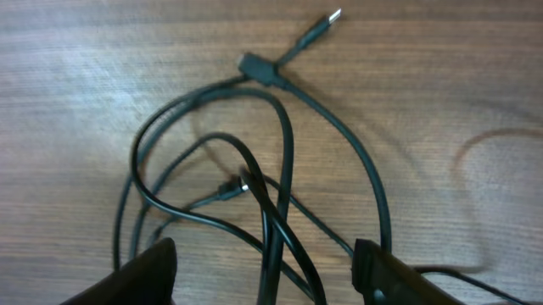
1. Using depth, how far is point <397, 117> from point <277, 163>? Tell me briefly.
From point <397, 117> to point <277, 163> it is 0.075 m.
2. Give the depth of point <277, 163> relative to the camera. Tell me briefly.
Looking through the camera, point <277, 163> is about 0.169 m away.
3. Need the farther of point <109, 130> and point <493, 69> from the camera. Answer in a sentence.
Of point <109, 130> and point <493, 69>, the more remote from the camera is point <109, 130>.
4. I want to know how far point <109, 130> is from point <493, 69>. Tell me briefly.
distance from point <109, 130> to point <493, 69> is roughly 0.232 m
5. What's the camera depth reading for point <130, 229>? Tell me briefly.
The image puts point <130, 229> at a depth of 0.182 m.
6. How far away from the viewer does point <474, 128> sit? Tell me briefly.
Point <474, 128> has a depth from the camera of 0.156 m.
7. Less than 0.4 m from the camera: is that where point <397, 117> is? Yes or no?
Yes.
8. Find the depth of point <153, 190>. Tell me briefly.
In camera coordinates, point <153, 190> has a depth of 0.178 m.
